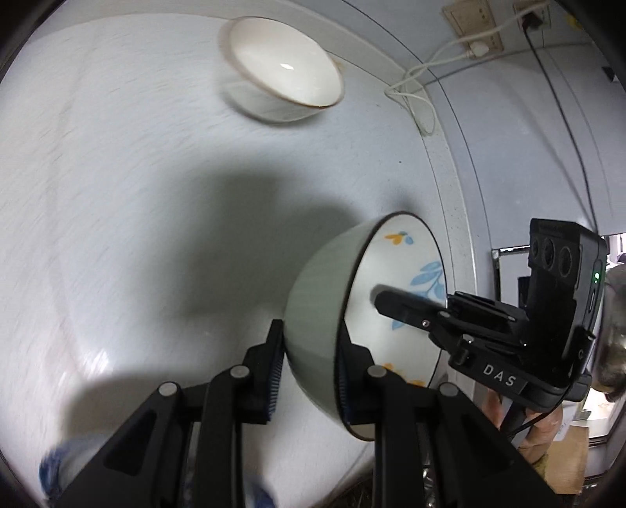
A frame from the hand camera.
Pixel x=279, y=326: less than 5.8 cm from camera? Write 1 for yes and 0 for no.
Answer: 0
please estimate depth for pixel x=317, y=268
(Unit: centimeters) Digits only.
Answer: 11.0
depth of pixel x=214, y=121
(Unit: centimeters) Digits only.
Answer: 15.7
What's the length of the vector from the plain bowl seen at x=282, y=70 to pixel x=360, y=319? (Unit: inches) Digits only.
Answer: 10.4
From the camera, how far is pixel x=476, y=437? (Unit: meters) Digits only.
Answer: 0.044
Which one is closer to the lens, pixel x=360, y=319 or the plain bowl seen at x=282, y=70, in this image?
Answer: pixel x=360, y=319
